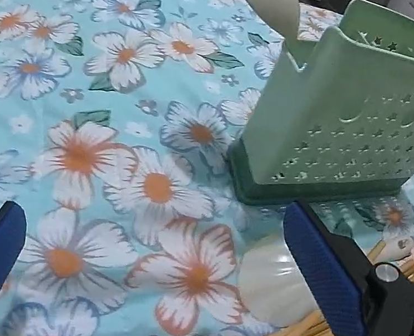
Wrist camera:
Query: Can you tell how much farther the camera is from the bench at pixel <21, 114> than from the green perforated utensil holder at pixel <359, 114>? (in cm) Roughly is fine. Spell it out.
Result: three centimetres
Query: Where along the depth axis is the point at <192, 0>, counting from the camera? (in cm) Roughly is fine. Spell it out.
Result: thirty-seven centimetres
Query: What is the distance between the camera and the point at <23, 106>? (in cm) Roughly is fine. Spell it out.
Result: twenty-two centimetres
